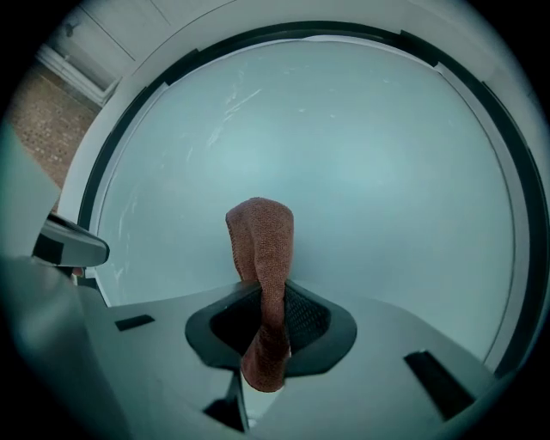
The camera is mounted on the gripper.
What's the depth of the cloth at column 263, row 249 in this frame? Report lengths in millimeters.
100

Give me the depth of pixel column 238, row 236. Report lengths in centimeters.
12

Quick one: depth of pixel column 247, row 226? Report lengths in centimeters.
11

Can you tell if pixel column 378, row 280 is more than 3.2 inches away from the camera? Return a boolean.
True

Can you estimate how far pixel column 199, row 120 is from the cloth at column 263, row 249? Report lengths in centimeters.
32

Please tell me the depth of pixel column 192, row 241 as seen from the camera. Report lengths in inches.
6

